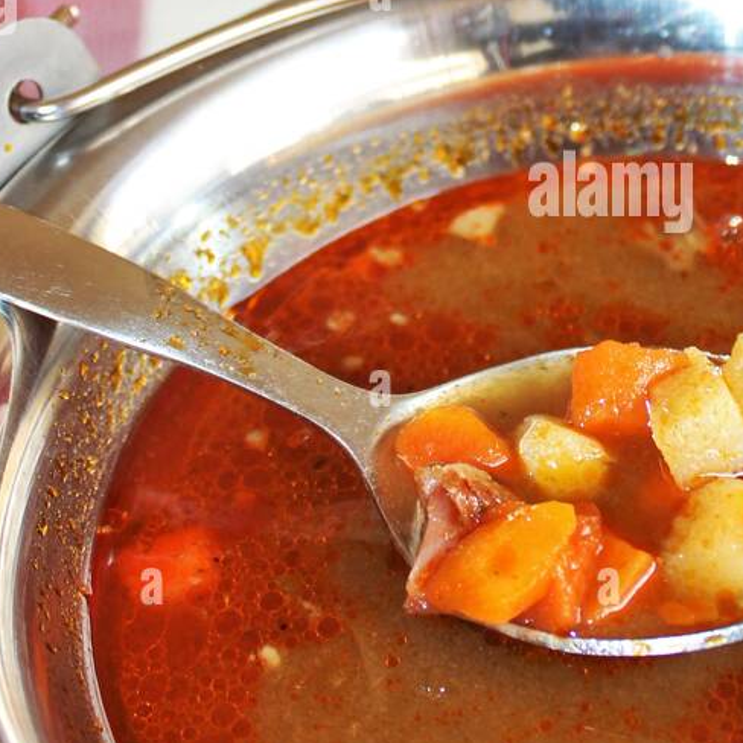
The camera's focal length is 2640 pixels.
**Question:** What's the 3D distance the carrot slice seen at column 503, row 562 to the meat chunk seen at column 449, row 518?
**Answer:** 1.1 cm

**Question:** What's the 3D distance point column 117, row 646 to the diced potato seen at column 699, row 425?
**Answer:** 8.3 cm

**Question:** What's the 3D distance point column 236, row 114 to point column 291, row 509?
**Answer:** 6.8 cm

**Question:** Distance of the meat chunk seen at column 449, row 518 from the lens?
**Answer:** 35.0 cm

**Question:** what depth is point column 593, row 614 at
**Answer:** 34.7 cm

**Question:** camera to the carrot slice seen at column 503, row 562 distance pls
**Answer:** 34.4 cm

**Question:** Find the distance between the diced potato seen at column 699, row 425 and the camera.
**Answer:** 35.7 cm

